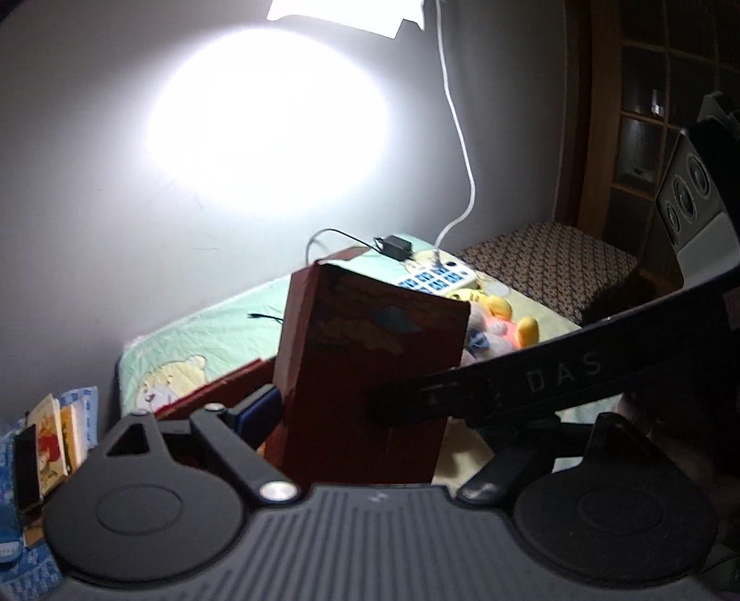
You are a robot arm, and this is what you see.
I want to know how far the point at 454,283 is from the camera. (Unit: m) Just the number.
0.653
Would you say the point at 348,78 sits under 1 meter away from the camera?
Yes
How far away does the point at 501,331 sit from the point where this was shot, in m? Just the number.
0.423
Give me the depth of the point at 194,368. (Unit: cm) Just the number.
54.3
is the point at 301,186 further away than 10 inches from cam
Yes
